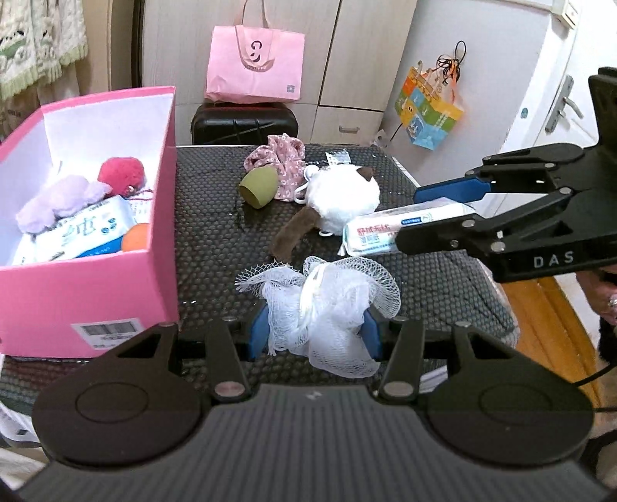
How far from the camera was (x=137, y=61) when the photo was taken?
1.907 feet

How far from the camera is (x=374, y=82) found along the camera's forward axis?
3.641 feet

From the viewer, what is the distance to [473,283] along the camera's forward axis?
306 mm

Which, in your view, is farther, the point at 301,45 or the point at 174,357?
the point at 301,45

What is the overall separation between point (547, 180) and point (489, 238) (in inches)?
2.96

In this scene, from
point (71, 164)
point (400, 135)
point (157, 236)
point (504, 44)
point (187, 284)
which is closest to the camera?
point (157, 236)

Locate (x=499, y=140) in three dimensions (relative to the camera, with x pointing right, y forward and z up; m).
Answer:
(0.563, 0.694, 0.293)

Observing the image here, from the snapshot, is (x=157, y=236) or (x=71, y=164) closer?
(x=157, y=236)

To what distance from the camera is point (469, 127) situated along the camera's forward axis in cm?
79.8

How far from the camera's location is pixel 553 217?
10.7 centimetres

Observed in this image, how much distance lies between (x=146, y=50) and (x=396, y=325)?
3.562 ft

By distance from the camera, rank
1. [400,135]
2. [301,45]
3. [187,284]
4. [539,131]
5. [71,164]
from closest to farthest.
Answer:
[187,284] < [71,164] < [539,131] < [301,45] < [400,135]

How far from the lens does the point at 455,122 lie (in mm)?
828

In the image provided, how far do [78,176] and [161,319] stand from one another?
23.5 centimetres

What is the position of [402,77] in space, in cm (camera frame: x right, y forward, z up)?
(40.2, 109.1, 71.2)

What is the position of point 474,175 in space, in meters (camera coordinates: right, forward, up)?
(0.121, 0.188, 0.047)

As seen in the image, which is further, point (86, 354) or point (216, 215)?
point (216, 215)

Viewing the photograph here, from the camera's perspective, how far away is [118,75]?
0.835m

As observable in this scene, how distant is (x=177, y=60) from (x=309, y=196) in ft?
2.915

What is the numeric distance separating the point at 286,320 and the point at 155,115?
1.049 ft

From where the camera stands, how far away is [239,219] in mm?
310

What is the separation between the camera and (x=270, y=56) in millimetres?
805

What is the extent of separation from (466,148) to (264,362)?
0.920 m
